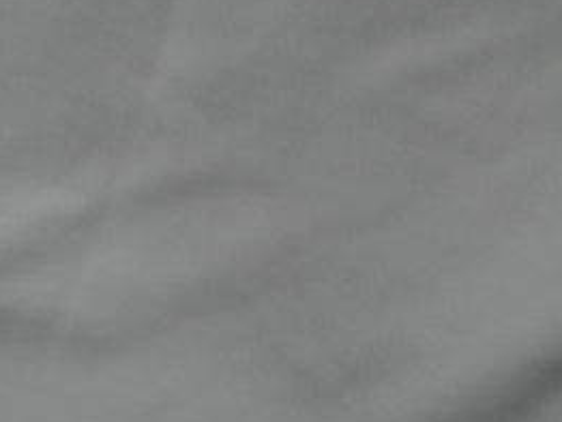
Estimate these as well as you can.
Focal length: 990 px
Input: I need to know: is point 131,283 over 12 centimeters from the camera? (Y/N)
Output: Y
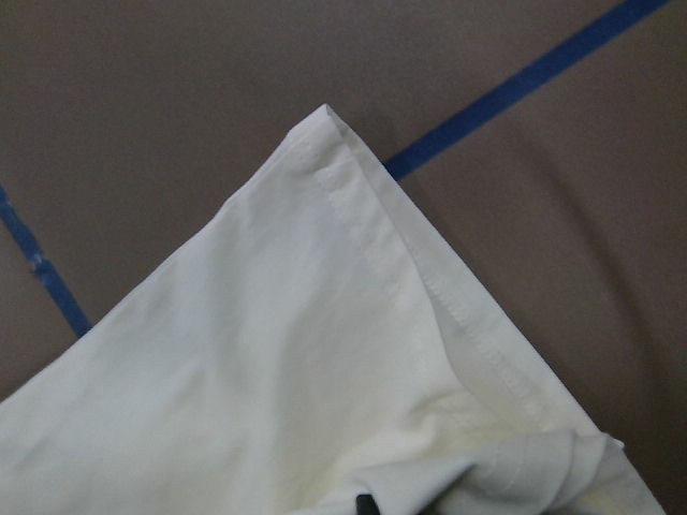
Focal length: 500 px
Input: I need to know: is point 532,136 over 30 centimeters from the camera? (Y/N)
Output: N
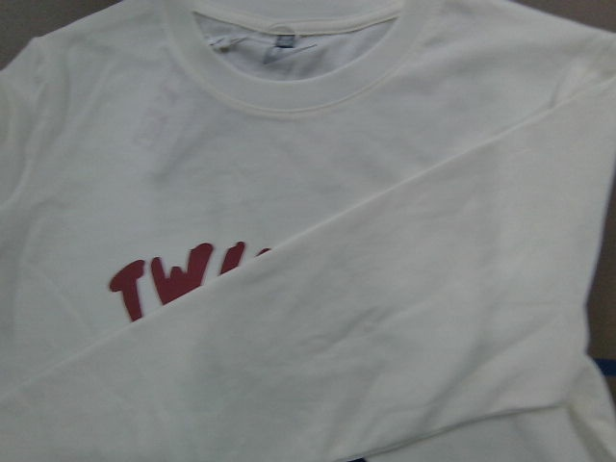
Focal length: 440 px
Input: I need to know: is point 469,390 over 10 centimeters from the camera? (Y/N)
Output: Y
